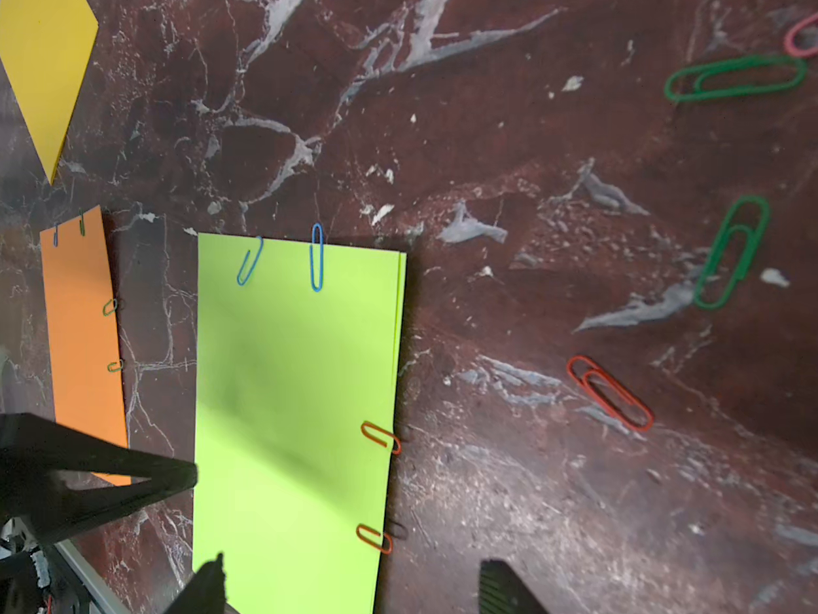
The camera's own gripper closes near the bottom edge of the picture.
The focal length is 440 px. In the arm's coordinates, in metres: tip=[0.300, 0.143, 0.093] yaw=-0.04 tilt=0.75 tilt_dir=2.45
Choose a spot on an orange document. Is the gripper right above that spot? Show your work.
Orange document: pixel (84, 354)
Going straight down, the gripper lands at: (491, 472)
Error right in the image ≈ -0.362 m
Error up in the image ≈ 0.021 m
Image right, in the arm's axes = (cos(yaw), sin(yaw)) = (cos(-0.04), sin(-0.04)) = (0.999, -0.040)
Image up, in the arm's axes = (-sin(yaw), cos(yaw)) = (0.040, 0.999)
Move = error right × image right + error up × image up = -0.362 × (0.999, -0.040) + 0.021 × (0.040, 0.999) = (-0.361, 0.035) m
New position = tip + move = (0.300, 0.143) + (-0.361, 0.035) = (-0.061, 0.178) m
Length of the move = √((-0.361)² + 0.035²) = 0.363 m
Lined up (within 0.02 m)? 0.363 ≥ 0.02, so no
